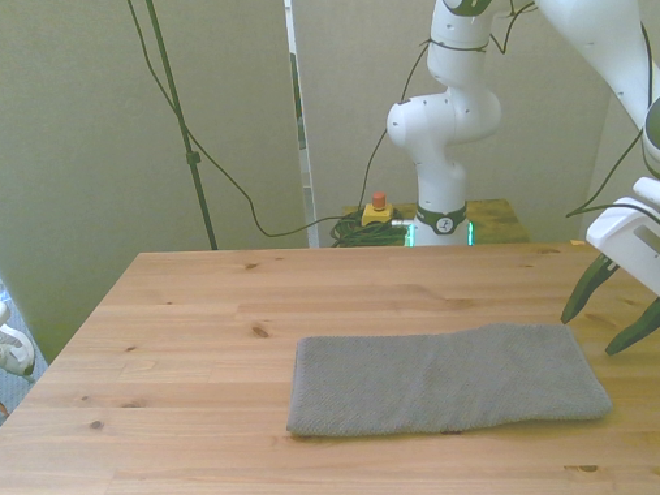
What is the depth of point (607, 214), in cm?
61.8
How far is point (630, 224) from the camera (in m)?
0.601
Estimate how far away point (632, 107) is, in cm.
72.8
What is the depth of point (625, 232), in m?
0.605
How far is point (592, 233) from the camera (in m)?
0.620
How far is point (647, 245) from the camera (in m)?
0.612
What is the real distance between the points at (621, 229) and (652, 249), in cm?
5.0
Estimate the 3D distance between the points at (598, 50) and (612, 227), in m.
0.279
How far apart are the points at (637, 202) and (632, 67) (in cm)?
25.2
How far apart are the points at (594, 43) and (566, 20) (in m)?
0.052
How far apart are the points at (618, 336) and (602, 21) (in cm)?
41.8
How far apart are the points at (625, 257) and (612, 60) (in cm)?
30.1
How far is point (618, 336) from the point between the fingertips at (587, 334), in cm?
4.6
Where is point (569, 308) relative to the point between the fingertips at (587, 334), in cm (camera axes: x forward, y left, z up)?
-1.8, 3.2, 3.6
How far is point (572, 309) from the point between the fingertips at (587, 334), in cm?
5.2
